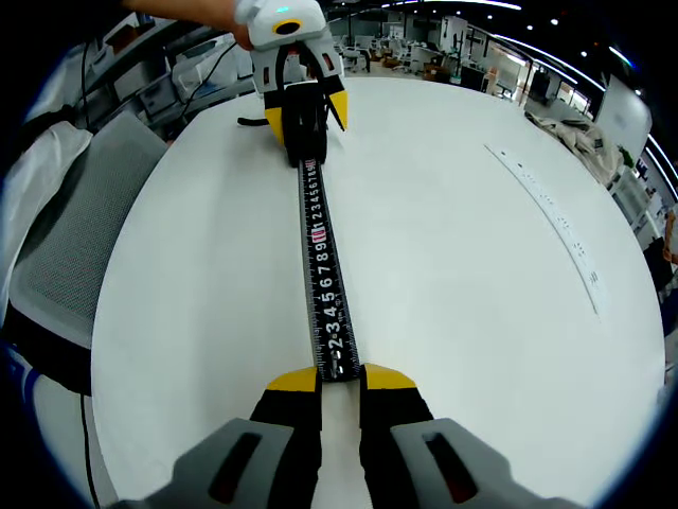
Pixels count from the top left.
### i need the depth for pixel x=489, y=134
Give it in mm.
300 mm

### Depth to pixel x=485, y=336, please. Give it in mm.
130 mm

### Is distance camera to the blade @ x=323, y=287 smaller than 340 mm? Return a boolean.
True

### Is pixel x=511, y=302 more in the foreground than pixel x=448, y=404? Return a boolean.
False

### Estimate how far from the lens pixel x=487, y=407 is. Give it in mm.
104 mm

